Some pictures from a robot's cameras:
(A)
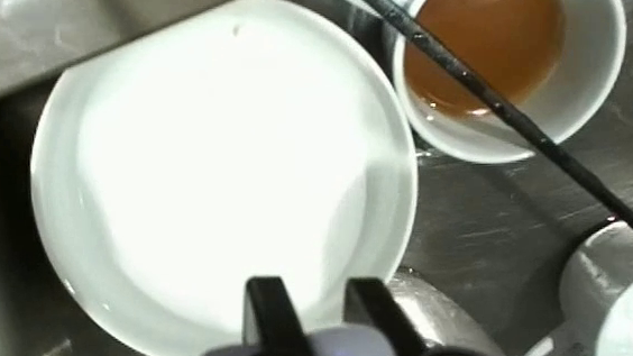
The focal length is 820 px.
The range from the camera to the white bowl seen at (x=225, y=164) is 39cm.
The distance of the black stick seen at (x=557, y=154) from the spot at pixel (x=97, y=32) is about 21cm.
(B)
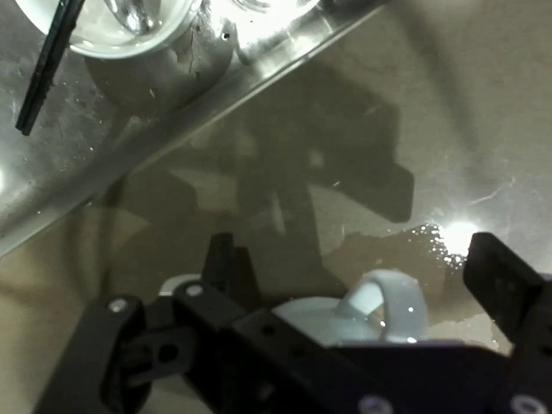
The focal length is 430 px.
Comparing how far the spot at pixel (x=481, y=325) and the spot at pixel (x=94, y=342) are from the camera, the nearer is the spot at pixel (x=94, y=342).
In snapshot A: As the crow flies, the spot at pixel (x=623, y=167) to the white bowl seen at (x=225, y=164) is 20cm.
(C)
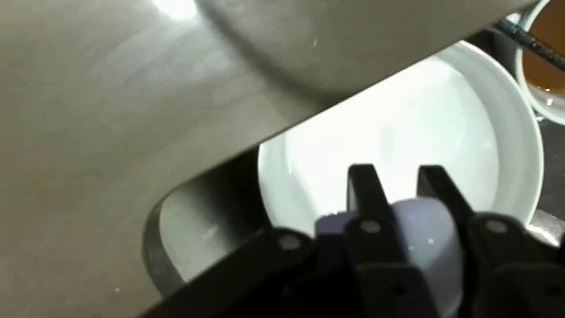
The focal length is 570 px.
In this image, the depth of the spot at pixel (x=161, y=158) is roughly 21cm.
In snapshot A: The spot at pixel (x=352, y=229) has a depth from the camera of 39cm.
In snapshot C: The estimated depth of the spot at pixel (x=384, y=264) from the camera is 11cm.
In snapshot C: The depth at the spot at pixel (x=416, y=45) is 19cm.
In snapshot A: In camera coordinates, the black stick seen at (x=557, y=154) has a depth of 35cm.
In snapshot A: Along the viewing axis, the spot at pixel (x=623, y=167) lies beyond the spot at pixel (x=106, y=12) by 24cm.
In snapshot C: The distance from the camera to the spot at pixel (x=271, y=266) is 11cm.
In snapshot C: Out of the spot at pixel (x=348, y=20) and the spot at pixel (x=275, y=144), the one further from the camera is the spot at pixel (x=275, y=144).
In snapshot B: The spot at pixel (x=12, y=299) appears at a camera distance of 18cm.
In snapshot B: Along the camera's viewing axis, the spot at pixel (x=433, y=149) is 18cm out.
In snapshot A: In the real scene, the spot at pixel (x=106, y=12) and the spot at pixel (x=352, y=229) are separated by 21cm, point to point.
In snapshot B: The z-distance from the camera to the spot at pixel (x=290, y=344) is 9cm.
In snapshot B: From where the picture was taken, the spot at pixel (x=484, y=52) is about 17cm away.
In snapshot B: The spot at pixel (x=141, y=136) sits 34cm from the camera.
